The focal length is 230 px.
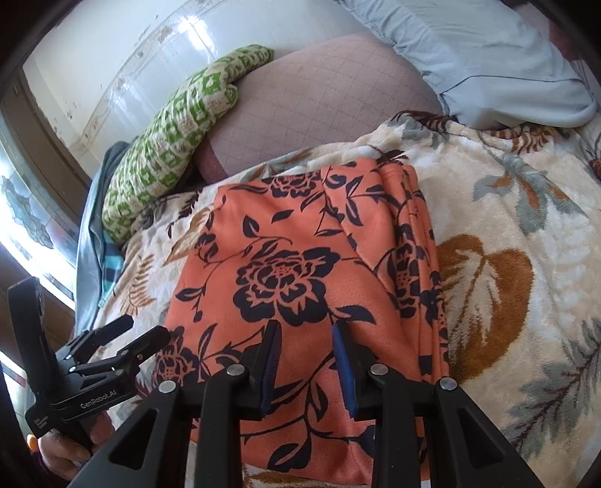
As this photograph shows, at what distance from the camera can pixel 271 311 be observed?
14.1cm

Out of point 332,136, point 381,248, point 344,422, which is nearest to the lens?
point 344,422

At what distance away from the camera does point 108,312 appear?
0.364 m

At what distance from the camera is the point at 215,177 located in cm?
46.7

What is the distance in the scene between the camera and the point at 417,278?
131 mm

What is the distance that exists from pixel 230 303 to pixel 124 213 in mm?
503

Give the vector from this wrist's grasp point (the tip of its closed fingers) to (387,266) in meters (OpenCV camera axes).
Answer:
(0.047, -0.035, 0.000)

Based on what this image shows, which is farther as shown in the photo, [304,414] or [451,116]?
[451,116]

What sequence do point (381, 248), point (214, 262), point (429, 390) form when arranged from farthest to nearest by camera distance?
point (214, 262)
point (381, 248)
point (429, 390)

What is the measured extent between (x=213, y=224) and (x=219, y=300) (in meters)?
0.113

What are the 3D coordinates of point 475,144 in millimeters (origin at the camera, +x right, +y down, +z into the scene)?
(207, -145, 194)

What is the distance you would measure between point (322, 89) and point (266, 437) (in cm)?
45.0

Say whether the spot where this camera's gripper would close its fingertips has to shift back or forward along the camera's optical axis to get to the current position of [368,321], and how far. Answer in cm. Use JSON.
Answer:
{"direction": "back", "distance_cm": 1.9}

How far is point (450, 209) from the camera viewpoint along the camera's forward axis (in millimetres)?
188

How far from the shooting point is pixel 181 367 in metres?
0.146

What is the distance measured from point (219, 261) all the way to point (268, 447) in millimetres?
159

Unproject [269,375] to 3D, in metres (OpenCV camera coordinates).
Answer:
(-0.013, 0.042, 0.079)

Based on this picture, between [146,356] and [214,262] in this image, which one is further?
[214,262]

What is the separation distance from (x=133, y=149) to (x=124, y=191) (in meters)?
0.108

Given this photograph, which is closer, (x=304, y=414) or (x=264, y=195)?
(x=304, y=414)

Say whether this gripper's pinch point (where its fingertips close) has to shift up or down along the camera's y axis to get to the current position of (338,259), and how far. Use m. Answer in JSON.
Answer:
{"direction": "up", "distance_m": 0.040}

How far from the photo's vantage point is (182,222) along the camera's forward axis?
1.375 feet

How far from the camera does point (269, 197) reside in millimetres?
237

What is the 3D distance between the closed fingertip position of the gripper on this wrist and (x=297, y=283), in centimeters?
2.9

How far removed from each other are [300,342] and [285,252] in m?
0.076

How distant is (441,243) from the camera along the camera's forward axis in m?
0.175

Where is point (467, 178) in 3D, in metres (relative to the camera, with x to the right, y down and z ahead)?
(0.179, -0.095, 0.194)
